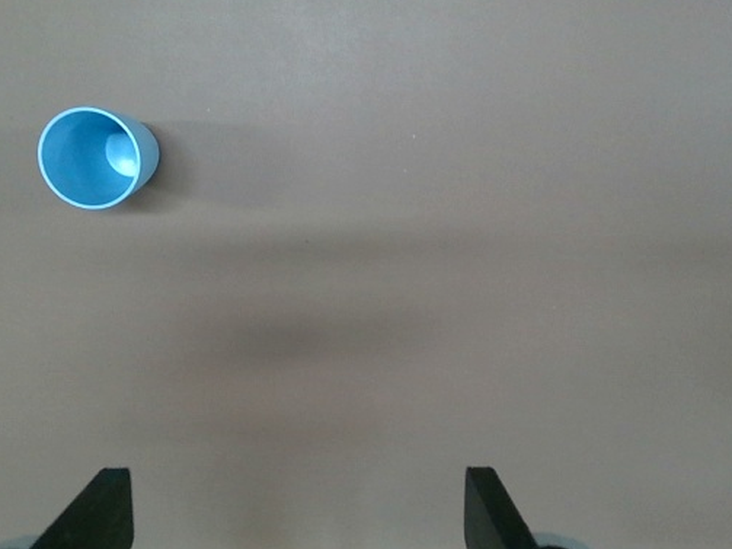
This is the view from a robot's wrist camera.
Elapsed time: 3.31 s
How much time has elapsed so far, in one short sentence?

The elapsed time is 3.31 s.

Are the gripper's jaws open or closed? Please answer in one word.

Open

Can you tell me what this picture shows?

A blue cup sits on a plain greyish surface towards the upper left, with two dark gripper fingers showing at the bottom edge.

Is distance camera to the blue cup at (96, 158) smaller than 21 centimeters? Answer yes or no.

No

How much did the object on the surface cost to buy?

The photo can't tell me what it cost.

